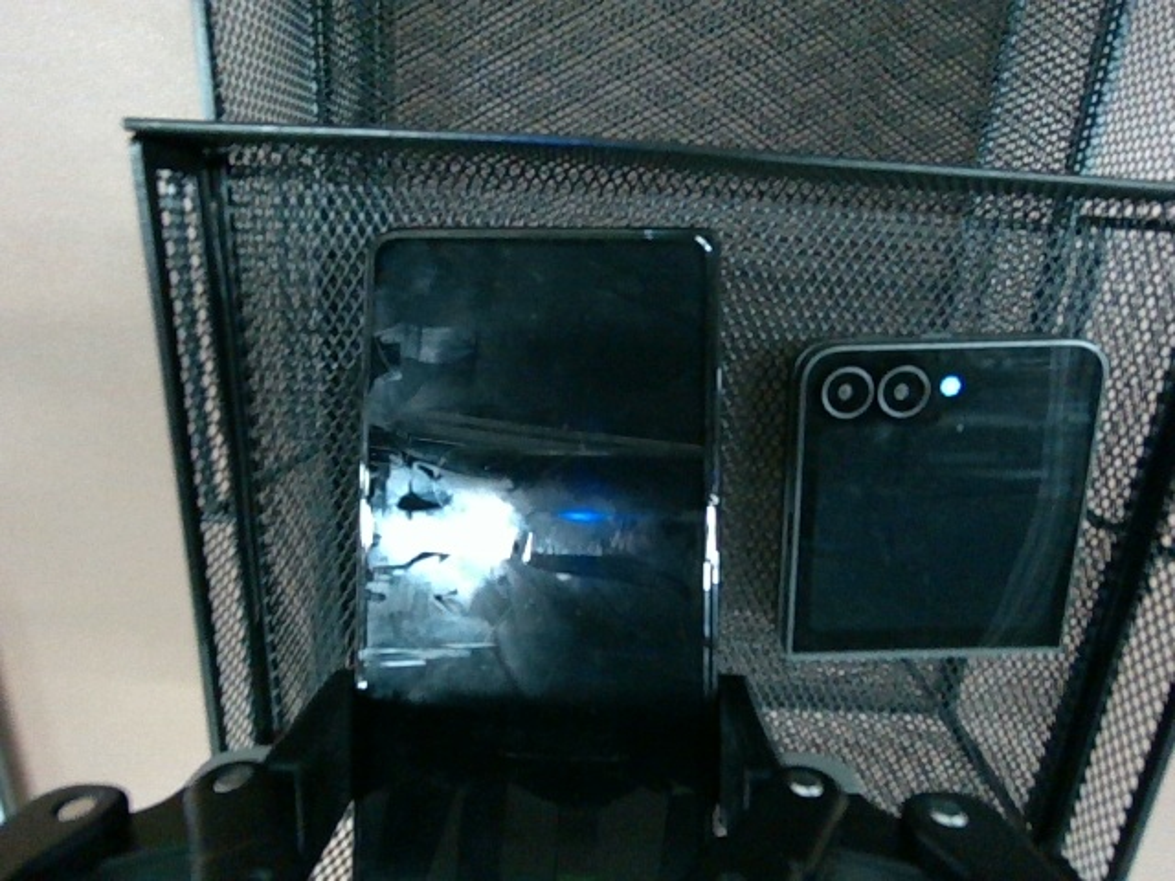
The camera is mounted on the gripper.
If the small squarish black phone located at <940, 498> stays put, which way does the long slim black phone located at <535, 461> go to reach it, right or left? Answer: right
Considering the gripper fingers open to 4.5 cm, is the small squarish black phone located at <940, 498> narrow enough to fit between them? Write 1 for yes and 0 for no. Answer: 0
